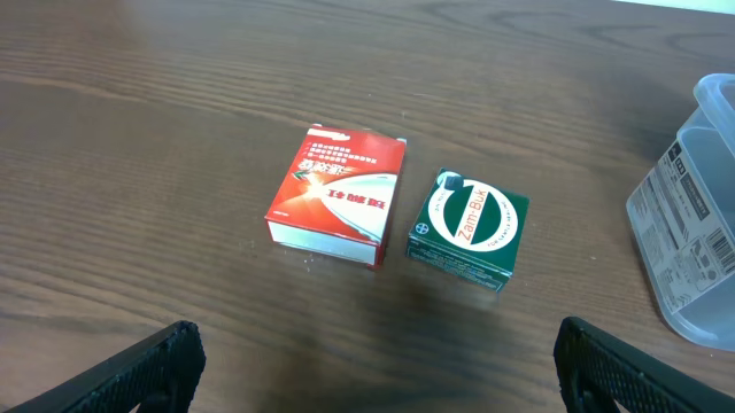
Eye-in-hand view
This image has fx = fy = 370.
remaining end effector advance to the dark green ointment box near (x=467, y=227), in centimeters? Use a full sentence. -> Moving straight along its axis, the tool tip reaches the level of the dark green ointment box near (x=467, y=227) after 12.7 centimeters.
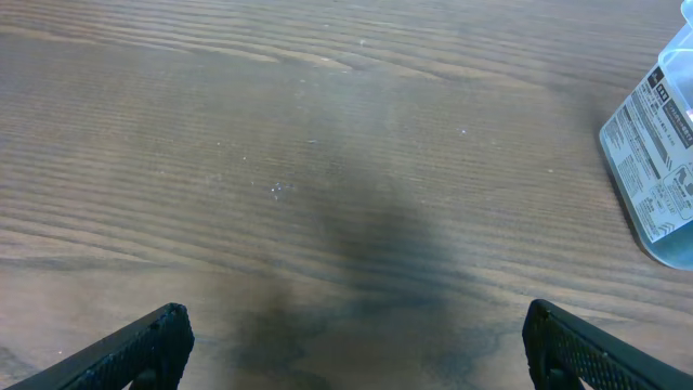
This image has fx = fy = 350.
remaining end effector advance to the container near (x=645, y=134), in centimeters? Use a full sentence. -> Moving straight along its axis, the tool tip reaches the level of the container near (x=645, y=134) after 13.3 centimeters.
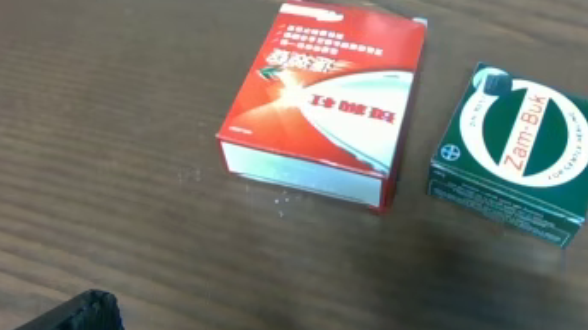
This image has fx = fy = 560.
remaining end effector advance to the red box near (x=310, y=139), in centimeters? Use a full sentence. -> Moving straight along its axis, the tool tip reaches the level of the red box near (x=310, y=139) after 12.5 centimeters.
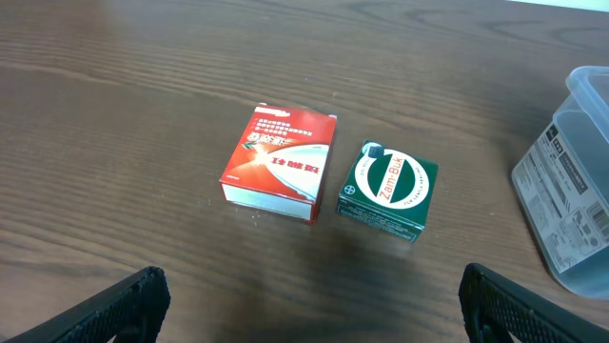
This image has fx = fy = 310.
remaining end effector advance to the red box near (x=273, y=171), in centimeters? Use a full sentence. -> Moving straight along its axis, the tool tip reaches the level of the red box near (x=273, y=171) after 13.3 centimeters.
